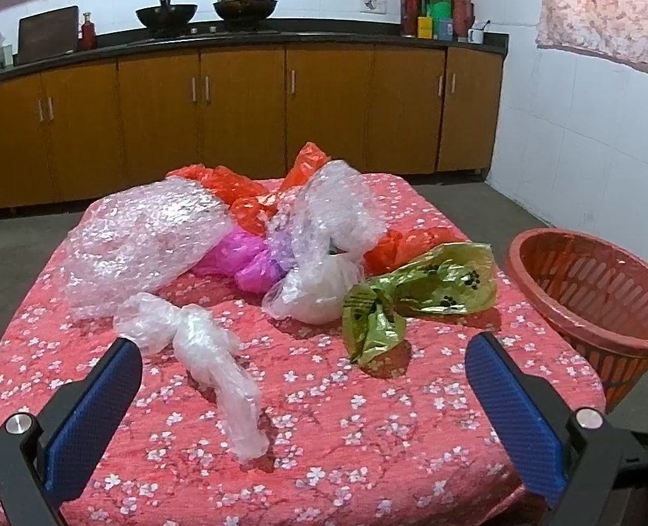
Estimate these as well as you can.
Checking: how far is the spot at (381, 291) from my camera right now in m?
0.33
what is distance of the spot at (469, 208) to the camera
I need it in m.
1.79
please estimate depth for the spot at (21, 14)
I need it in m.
1.40
